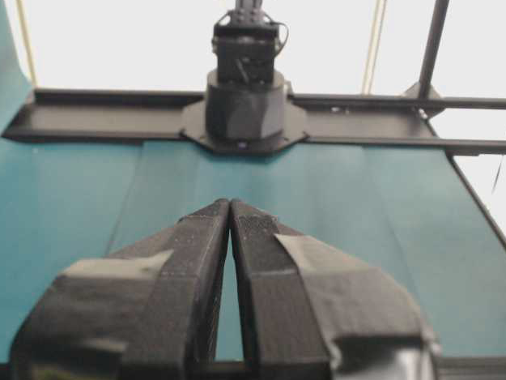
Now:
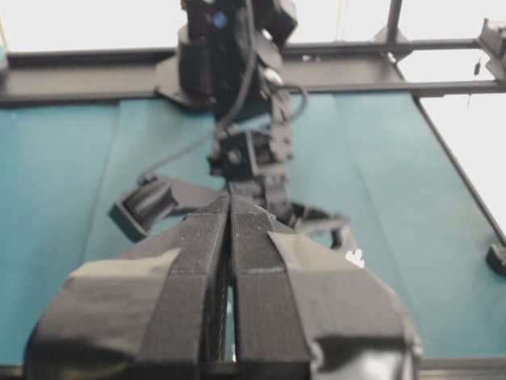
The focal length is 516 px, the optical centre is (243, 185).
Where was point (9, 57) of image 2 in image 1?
[36, 92]
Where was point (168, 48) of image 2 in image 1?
[196, 92]
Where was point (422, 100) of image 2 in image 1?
[455, 157]
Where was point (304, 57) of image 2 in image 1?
[334, 109]
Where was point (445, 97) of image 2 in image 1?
[480, 156]
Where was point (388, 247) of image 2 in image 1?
[421, 309]
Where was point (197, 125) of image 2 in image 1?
[223, 170]
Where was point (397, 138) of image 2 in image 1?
[430, 194]
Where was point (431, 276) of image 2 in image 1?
[469, 345]
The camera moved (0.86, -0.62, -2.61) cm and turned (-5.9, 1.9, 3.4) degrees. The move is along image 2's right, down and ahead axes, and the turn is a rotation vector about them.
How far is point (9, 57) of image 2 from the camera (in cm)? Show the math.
In image 1: (36, 92)
Lens distortion: small
With the camera's turn undone = (36, 92) rotated by (5.9, -1.9, -3.4) degrees = (4, 48)
Parallax in y = 48 - 57 = -9 px, too small to triangulate
Depth by eye ≈ 82.8 cm
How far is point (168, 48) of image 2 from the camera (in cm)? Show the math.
In image 1: (196, 92)
Lens distortion: small
With the camera's turn undone = (196, 92) rotated by (5.9, -1.9, -3.4) degrees = (170, 39)
Parallax in y = 39 - 48 = -9 px, too small to triangulate
Depth by eye ≈ 83.3 cm
